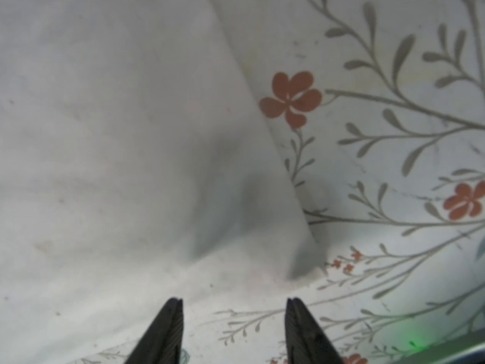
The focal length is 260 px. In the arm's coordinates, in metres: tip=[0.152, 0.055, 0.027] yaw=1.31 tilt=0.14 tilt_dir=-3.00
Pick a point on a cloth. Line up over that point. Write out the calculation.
Cloth: at (85, 188)
Going straight down, the gripper lands at: (235, 269)
Gap right in the image ≈ -0.060 m
Gap up in the image ≈ 0.036 m
Image right, in the arm's axes = (cos(yaw), sin(yaw)) = (cos(1.31), sin(1.31)) = (0.258, 0.966)
Image up, in the arm's axes = (-sin(yaw), cos(yaw)) = (-0.966, 0.258)
Move = gap right × image right + gap up × image up = -0.060 × (0.258, 0.966) + 0.036 × (-0.966, 0.258) = (-0.050, -0.049) m
Goal = tip + move = (0.152, 0.055) + (-0.050, -0.049) = (0.102, 0.006) m
Distance to move = √((-0.050)² + (-0.049)²) = 0.070 m
Lined up to begin with (within 0.02 m)? 0.070 ≥ 0.02, so no
